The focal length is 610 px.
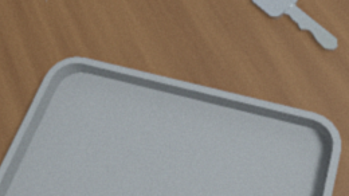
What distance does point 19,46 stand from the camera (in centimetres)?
31.8

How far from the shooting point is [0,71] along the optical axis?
0.312 m

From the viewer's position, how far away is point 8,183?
0.278m

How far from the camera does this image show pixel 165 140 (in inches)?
11.04

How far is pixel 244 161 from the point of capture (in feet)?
0.889

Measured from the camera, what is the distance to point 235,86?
292mm

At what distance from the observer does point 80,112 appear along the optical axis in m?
0.292
